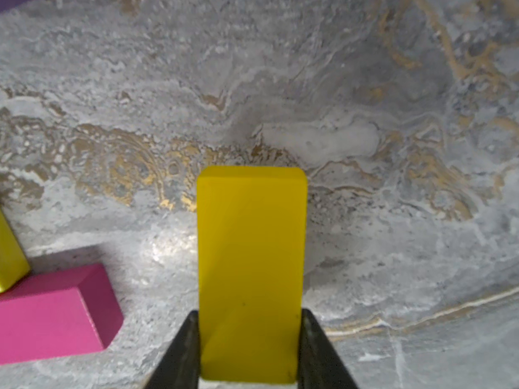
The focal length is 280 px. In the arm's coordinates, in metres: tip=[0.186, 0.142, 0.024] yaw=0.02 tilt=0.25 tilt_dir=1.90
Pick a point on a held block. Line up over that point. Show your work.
Held block: pixel (250, 251)
Where the gripper would land: (255, 327)
Offset right in the image ≈ 0.000 m
Offset up in the image ≈ 0.031 m
Image right, in the arm's axes = (cos(yaw), sin(yaw)) = (cos(0.02), sin(0.02)) = (1.000, 0.020)
Image up, in the arm's axes = (-sin(yaw), cos(yaw)) = (-0.020, 1.000)
Move = offset right * image right + offset up * image up = 0.000 * (1.000, 0.020) + 0.031 * (-0.020, 1.000) = (-0.001, 0.031) m
Target = tip + move = (0.186, 0.142) + (-0.001, 0.031) = (0.185, 0.173) m
Length of the move = sqrt((-0.001)^2 + 0.031^2) = 0.031 m
Already lined up (within 0.02 m)? 0.031 >= 0.02, so no
